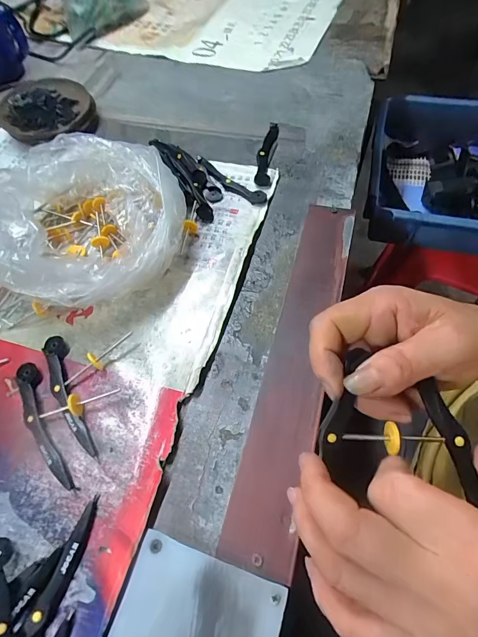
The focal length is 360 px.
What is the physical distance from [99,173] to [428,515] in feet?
1.246

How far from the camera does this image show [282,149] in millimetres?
432

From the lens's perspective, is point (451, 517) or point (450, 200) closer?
point (451, 517)

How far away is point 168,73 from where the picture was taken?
51.5cm

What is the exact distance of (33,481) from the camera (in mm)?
263

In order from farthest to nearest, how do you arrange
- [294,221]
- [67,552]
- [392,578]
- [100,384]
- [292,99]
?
[292,99]
[294,221]
[100,384]
[67,552]
[392,578]

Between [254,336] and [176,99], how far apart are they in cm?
37.6

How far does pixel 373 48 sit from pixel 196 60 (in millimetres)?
268

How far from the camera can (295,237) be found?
36.3 cm

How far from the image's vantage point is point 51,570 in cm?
23.3

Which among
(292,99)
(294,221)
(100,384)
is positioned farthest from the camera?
(292,99)

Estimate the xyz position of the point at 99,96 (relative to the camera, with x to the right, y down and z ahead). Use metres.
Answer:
(-0.198, -0.316, 0.512)

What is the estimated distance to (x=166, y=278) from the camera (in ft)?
1.145

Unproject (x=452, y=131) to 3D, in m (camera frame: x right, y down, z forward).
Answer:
(0.374, -0.328, 0.629)

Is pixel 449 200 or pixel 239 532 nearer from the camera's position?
pixel 239 532

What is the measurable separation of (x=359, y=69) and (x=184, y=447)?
21.81 inches

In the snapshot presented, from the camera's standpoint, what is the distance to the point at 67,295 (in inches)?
11.37

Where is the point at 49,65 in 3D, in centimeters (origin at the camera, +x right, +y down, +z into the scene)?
(-29.4, -39.3, 55.7)

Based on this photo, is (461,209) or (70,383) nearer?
(70,383)

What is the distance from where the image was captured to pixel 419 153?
0.648m

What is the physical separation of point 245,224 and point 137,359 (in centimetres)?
17.4

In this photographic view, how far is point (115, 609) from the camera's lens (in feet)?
0.721

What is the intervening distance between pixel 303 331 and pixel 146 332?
13.9 centimetres
